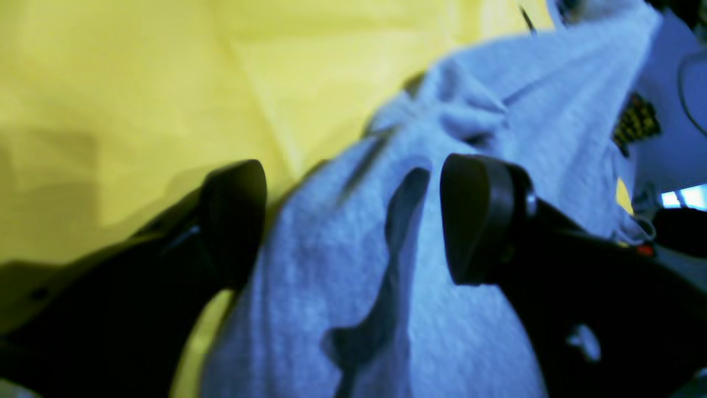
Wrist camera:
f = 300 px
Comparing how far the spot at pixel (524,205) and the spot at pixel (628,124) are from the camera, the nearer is the spot at pixel (524,205).
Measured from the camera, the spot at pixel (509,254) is 75 mm away.
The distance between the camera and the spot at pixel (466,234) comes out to 80 mm.
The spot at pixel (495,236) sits 72 mm from the camera.
